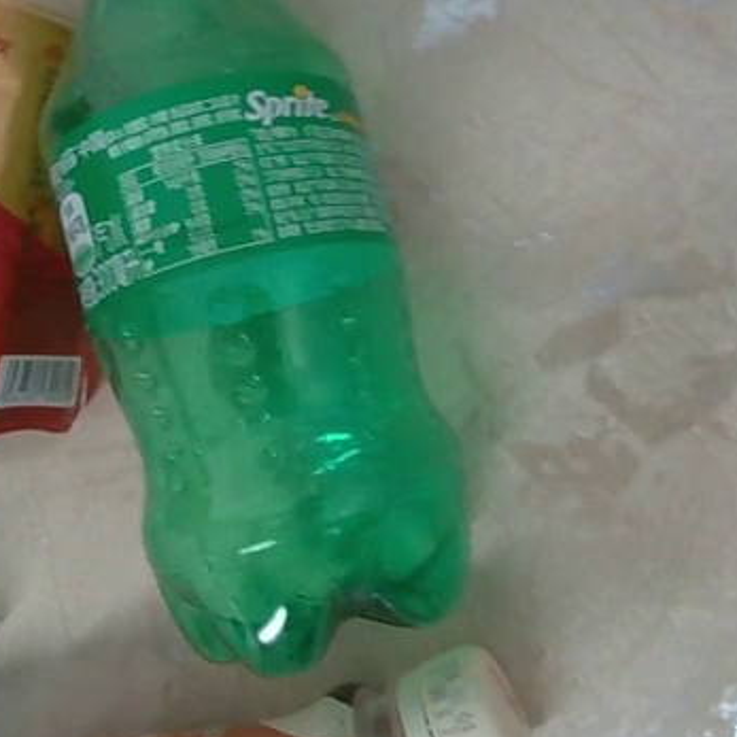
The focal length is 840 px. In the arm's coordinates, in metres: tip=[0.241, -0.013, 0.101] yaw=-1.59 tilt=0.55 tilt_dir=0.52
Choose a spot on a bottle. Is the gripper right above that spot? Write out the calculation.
Bottle: at (224, 211)
Where the gripper would land: (509, 521)
Offset right in the picture ≈ -0.036 m
Offset up in the picture ≈ 0.058 m
Picture right, in the arm's axes = (cos(yaw), sin(yaw)) = (cos(-1.59), sin(-1.59)) = (-0.019, -1.000)
Picture up, in the arm's axes = (-sin(yaw), cos(yaw)) = (1.000, -0.019)
Move = offset right * picture right + offset up * picture up = -0.036 * (-0.019, -1.000) + 0.058 * (1.000, -0.019) = (0.059, 0.035) m
Goal = tip + move = (0.241, -0.013) + (0.059, 0.035) = (0.300, 0.022) m
Distance to move = sqrt(0.059^2 + 0.035^2) = 0.069 m
Lined up (within 0.02 m)? 0.069 >= 0.02, so no
